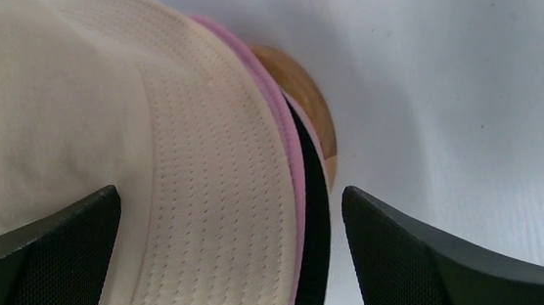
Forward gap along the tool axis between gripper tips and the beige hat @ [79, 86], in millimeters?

26 mm

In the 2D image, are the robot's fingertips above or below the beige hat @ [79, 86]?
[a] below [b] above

a

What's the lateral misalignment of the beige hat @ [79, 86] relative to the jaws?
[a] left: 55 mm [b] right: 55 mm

a

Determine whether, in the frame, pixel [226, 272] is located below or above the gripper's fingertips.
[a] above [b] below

b

